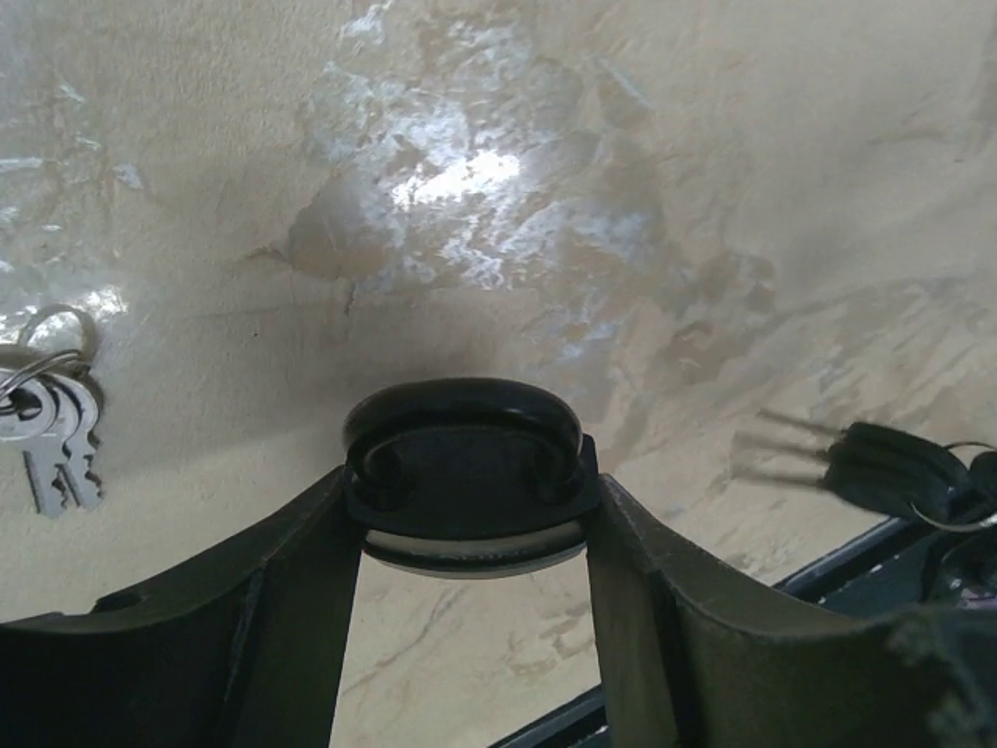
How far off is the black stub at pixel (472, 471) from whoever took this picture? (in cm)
roughly 12.5 cm
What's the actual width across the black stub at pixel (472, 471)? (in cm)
roughly 5.3 cm
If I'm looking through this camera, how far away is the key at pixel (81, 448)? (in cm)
roughly 14.1 cm
